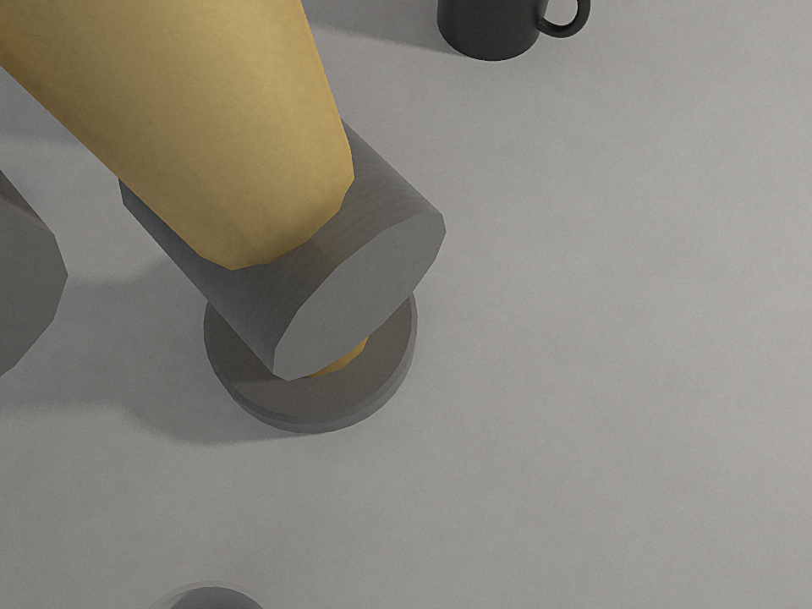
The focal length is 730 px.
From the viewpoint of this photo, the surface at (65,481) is 0.470 meters away.
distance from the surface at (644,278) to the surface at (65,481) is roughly 0.422 meters
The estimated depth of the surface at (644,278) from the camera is 0.536 meters.
